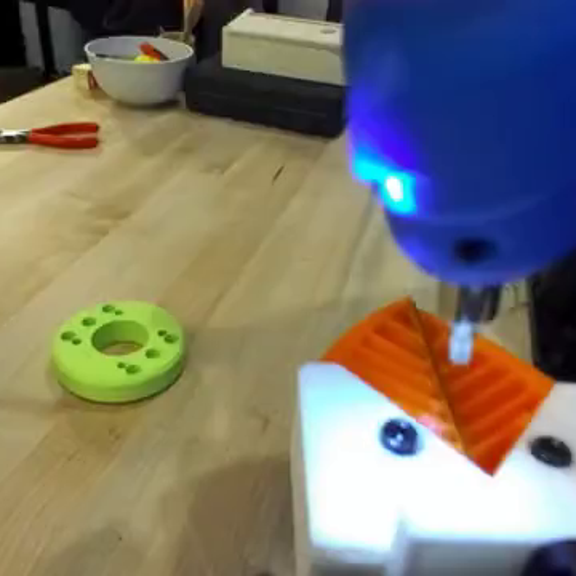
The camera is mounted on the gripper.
> How wide must the gripper open to fit around the green holed disc? Answer in centimetres. Answer in a sentence.
The green holed disc measures 8.5 cm across.
> From where this photo was taken, how far away is the blue screwdriver? Answer in centimetres. Answer in a sentence.
The distance between the camera and the blue screwdriver comes out to 7.2 cm.
> Please compare the green holed disc and the bench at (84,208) and say which is nearer to the camera. Answer in a sentence.
Between the green holed disc and the bench, the lens is nearest to the green holed disc.
